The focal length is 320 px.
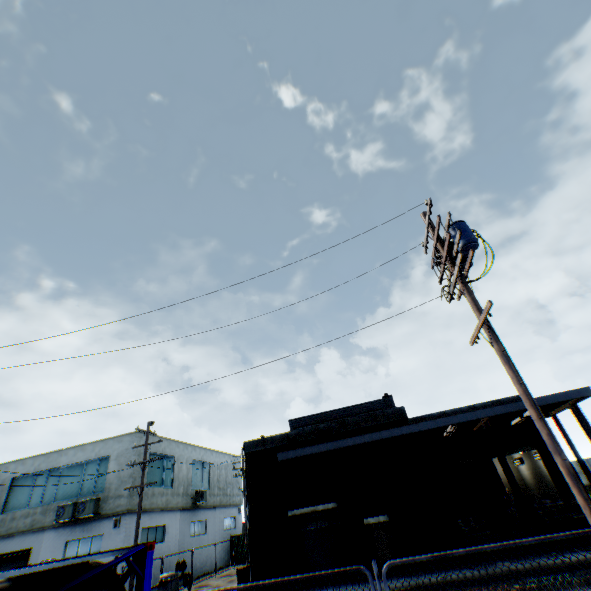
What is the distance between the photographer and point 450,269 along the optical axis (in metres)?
8.66

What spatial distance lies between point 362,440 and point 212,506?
74.9ft

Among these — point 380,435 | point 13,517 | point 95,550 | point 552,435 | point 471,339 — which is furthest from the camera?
point 13,517

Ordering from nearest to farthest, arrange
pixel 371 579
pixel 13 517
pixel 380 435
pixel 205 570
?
pixel 371 579
pixel 380 435
pixel 13 517
pixel 205 570

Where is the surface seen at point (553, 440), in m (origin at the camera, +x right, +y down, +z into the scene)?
(4.92, 2.76, 6.16)

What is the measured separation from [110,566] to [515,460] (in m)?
28.5

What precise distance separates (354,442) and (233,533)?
26501mm

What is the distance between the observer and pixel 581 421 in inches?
649

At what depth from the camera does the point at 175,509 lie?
2692cm

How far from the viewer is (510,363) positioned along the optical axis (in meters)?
7.04

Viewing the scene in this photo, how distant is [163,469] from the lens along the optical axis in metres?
26.8

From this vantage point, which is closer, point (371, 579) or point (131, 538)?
point (371, 579)

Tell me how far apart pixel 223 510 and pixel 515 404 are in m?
30.7

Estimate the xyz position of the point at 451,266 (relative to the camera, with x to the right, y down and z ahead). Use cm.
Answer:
(419, -78, 854)

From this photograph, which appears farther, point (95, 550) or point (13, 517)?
point (13, 517)

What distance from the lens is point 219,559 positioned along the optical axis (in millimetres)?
31065

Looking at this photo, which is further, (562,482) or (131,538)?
(131,538)

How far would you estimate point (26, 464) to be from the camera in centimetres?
2601

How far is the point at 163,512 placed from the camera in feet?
83.7

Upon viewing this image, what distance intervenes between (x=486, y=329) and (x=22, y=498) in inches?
1333

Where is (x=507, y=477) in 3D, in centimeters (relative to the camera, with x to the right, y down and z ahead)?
(1065, 913, 1629)

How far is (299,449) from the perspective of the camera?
17.8 metres

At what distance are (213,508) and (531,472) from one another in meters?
27.8
